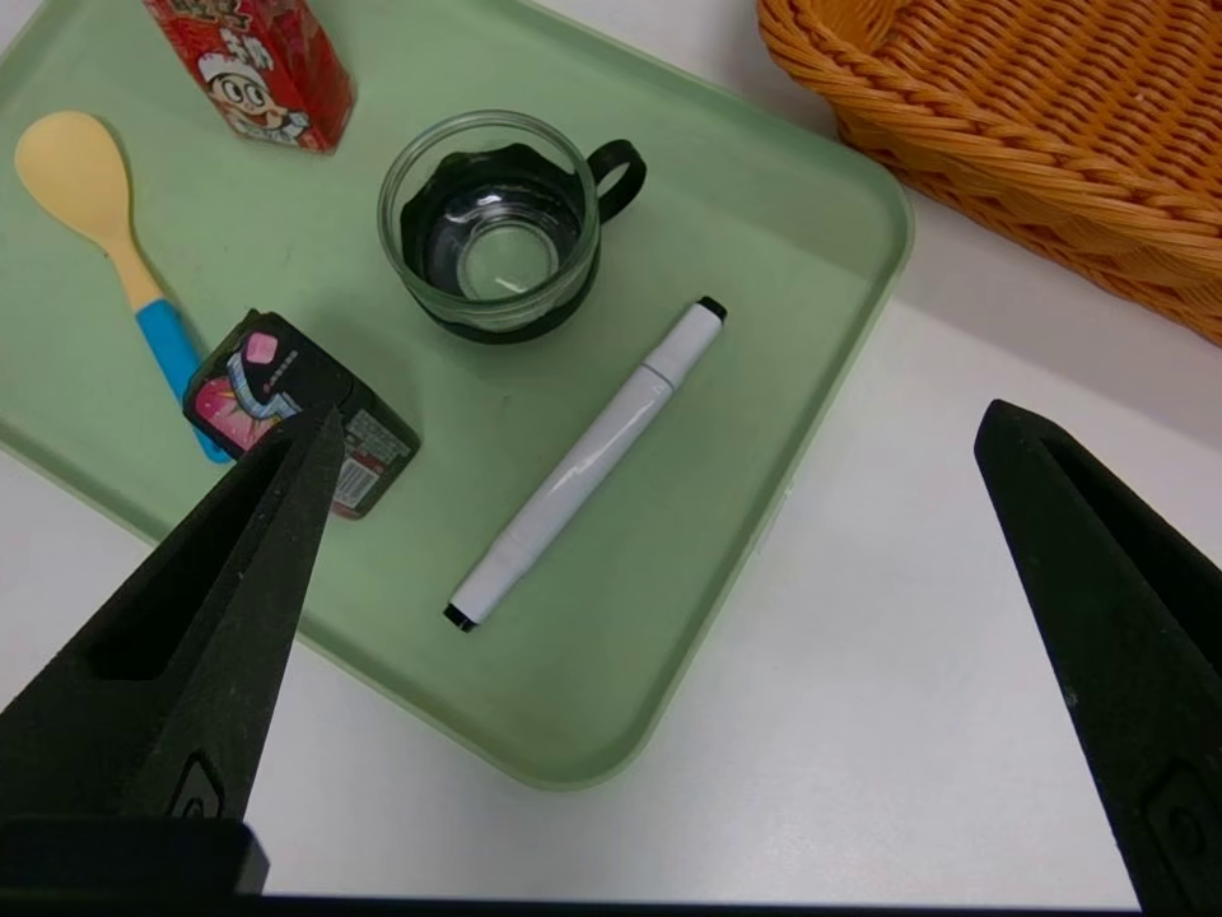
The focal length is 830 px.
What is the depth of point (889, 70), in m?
0.249
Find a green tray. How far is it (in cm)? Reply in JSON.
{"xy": [768, 220], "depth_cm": 33.3}
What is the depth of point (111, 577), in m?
0.318
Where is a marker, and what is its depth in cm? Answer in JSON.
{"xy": [605, 443], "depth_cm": 30.2}
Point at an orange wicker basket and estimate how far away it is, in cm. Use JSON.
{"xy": [1147, 131], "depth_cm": 32.1}
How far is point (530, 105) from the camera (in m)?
0.349
